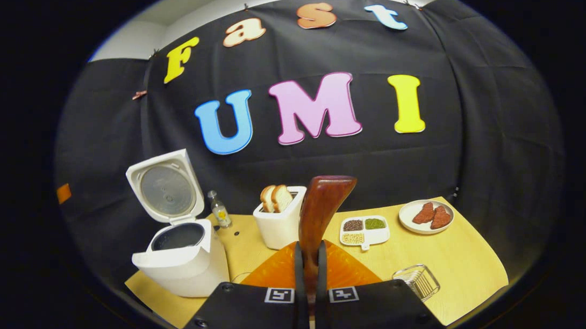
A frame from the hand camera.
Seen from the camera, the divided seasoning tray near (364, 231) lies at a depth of 48.1 cm.
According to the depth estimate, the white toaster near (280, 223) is 44.8 cm from the camera.
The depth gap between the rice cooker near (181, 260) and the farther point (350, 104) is 41.8 cm.
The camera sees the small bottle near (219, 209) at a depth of 65.6 cm.
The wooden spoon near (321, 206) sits 10.3 cm from the camera.
